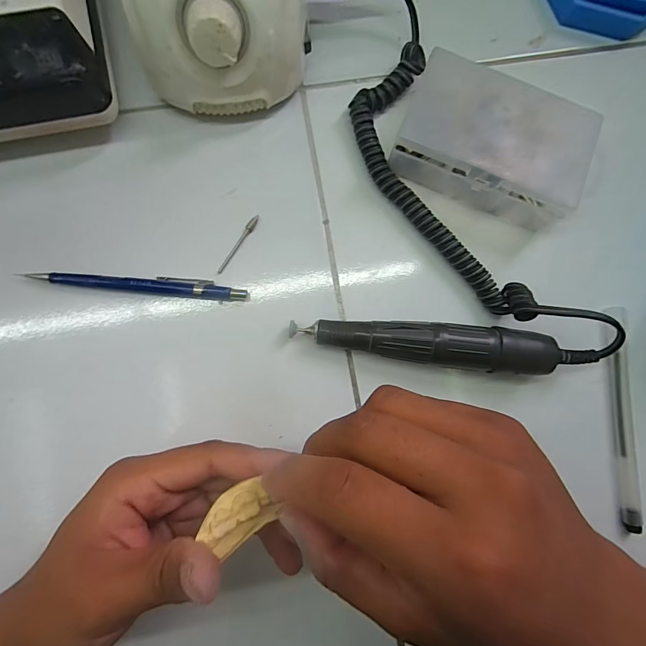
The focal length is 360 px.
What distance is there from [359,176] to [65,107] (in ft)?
0.582

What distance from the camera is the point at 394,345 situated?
216 mm

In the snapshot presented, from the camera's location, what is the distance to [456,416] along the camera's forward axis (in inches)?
5.55

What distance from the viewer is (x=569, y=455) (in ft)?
0.784

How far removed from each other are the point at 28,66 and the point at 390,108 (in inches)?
8.17

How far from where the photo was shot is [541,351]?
0.704 feet

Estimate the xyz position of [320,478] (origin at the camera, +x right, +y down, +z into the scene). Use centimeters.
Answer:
(-0.1, 5.3, 12.2)

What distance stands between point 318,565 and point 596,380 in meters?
0.219

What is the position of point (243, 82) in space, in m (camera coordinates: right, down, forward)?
(-0.048, -0.145, 0.217)

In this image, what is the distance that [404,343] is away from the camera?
0.708ft

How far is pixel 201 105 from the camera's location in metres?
0.230

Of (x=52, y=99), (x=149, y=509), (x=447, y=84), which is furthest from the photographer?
(x=447, y=84)

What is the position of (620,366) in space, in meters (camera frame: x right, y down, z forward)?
(0.196, 0.028, 0.237)

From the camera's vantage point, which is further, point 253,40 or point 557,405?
point 557,405

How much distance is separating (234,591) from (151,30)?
0.365 meters

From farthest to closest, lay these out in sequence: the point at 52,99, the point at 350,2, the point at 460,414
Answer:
the point at 350,2, the point at 52,99, the point at 460,414

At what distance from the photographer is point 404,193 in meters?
0.237

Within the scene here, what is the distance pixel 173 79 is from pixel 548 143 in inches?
8.95

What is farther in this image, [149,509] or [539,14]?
[539,14]

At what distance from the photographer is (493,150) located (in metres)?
0.223

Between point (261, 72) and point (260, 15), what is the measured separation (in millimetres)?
26

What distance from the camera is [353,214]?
0.247 metres

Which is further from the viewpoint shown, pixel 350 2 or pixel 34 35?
pixel 350 2
